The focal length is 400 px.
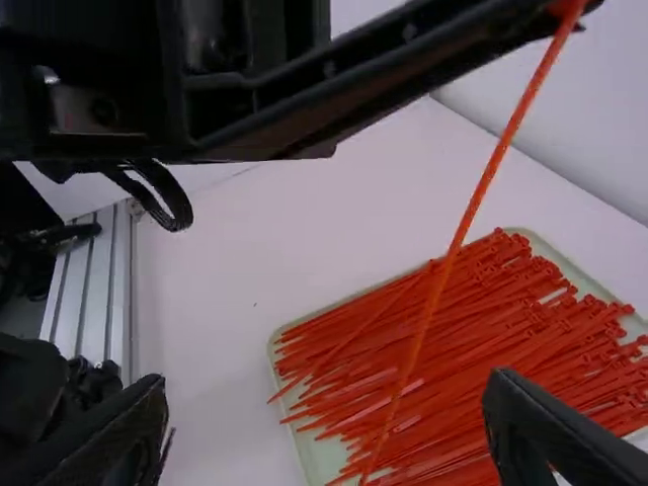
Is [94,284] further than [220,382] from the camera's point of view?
Yes

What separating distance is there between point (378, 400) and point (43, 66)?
1.321ft

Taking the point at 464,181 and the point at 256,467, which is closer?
the point at 256,467

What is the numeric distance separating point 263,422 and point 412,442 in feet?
0.512

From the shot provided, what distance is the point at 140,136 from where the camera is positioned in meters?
0.083

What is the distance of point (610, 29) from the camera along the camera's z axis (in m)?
0.476

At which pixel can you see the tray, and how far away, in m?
[301, 440], 0.400 m

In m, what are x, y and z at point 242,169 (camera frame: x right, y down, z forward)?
(-0.166, -0.157, 0.798)

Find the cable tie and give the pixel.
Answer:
[476, 192]

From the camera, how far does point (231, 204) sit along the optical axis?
2.390 ft

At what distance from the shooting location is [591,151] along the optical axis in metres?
0.561

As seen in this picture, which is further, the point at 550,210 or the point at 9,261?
the point at 9,261

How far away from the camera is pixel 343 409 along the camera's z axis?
0.411 m

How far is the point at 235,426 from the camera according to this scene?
0.425 m

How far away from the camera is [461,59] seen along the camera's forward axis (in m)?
0.073

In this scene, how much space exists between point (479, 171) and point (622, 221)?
21.2 centimetres

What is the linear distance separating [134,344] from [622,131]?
69.6cm

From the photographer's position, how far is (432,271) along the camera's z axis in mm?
511

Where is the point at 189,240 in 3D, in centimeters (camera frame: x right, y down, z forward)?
(-23.1, -1.2, 67.6)
